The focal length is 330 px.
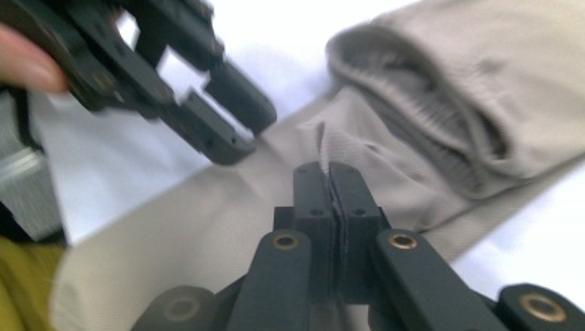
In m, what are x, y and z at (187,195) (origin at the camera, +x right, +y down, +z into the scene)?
(-0.054, 0.016, 0.169)

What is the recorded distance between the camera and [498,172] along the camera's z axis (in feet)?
0.447

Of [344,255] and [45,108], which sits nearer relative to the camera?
[344,255]

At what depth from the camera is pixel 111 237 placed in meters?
0.159

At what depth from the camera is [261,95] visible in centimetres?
17.2

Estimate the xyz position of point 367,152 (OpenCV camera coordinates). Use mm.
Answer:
(33, -6, 142)

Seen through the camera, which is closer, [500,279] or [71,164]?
[500,279]

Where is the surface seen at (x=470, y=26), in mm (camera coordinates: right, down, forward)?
(121, -95, 220)

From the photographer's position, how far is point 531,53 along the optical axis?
0.676ft

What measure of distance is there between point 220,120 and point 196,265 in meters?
0.067

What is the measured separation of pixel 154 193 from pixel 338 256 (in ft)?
0.409

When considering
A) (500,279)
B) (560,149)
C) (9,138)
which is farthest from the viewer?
(9,138)

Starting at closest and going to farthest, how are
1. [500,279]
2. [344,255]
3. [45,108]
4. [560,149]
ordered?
[344,255] < [500,279] < [560,149] < [45,108]

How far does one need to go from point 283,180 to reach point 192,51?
0.256ft

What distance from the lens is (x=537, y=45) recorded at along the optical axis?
0.210 m

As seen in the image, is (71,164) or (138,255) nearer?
(138,255)

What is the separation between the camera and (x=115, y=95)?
136mm

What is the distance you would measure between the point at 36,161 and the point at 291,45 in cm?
126.5

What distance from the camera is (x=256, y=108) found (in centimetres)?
16.9

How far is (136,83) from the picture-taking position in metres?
0.134

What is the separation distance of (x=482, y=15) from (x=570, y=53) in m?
0.059

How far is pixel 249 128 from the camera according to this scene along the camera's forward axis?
0.568 ft

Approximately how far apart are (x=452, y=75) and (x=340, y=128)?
0.056m
